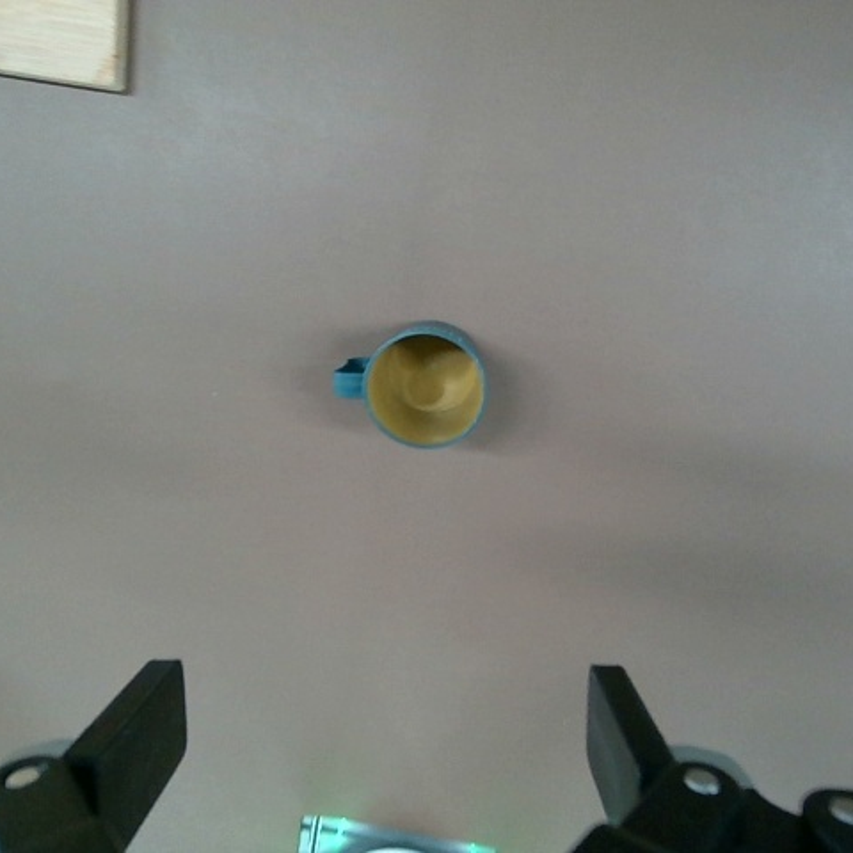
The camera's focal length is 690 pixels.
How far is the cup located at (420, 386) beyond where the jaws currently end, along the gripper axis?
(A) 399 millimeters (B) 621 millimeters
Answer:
A
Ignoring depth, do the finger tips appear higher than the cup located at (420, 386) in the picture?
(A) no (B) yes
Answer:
A
